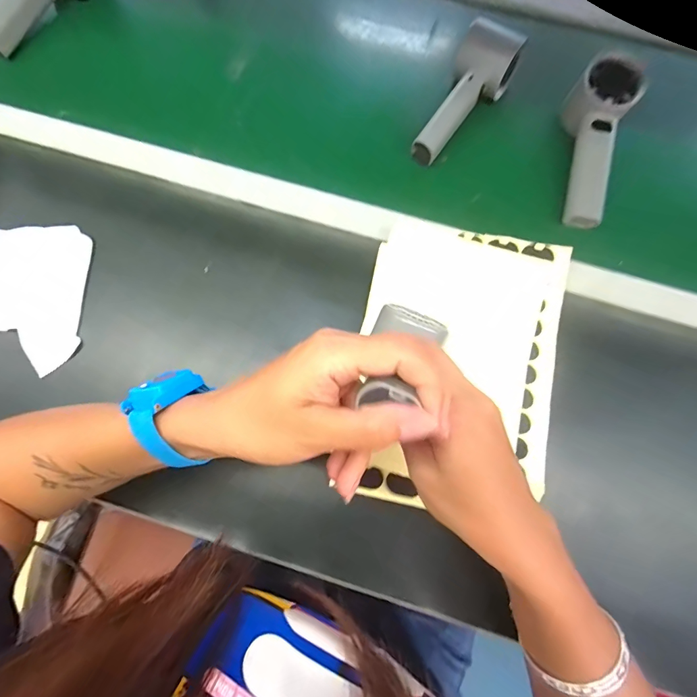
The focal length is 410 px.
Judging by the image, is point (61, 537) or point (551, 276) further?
point (61, 537)

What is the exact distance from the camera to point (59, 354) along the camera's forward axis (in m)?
0.381

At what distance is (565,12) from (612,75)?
170 millimetres

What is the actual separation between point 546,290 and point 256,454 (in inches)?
11.92

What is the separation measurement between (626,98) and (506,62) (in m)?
0.118

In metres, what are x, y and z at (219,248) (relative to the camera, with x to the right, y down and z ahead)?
(-0.126, -0.098, 0.399)

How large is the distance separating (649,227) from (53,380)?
0.821 metres

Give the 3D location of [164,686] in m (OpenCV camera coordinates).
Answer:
(-0.085, 0.155, 0.187)

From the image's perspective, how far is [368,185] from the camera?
45.3 centimetres

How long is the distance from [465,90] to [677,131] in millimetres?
408

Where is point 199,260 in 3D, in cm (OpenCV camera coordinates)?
(-14.5, -8.6, 39.8)

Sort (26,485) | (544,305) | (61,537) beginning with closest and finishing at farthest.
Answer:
(26,485) < (544,305) < (61,537)

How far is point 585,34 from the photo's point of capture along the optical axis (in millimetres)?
481

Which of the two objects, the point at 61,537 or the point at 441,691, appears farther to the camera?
the point at 61,537

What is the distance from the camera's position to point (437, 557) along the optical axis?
0.413 m

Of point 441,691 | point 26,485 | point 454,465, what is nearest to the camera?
point 454,465

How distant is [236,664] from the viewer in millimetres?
215

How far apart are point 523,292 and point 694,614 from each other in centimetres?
49.3

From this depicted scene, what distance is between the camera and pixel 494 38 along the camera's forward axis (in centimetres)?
39.7

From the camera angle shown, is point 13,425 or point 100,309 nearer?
point 13,425

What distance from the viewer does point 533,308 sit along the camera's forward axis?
0.371 meters

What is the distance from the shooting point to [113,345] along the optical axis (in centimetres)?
38.8

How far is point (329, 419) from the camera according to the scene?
185 mm
